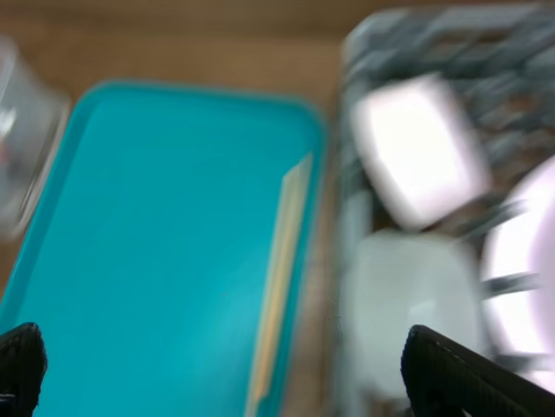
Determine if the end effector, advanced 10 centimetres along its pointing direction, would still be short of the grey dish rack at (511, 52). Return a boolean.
True
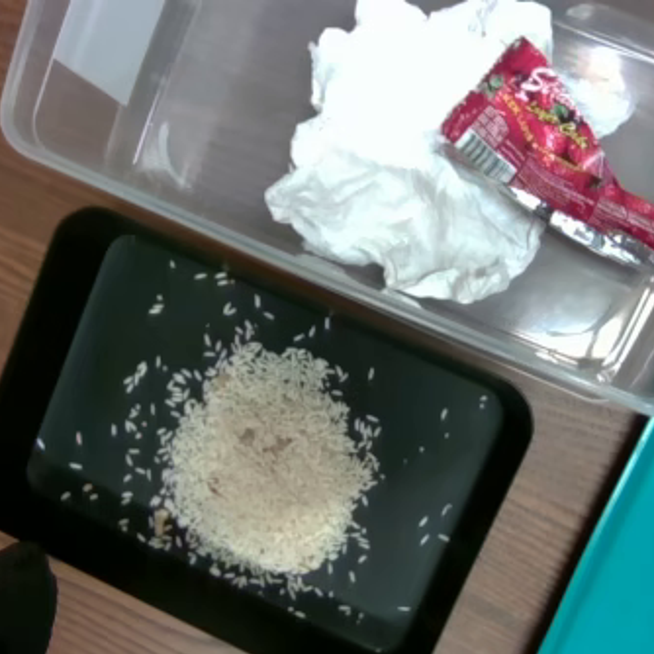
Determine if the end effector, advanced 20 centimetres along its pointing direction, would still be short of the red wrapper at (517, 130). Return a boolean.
True
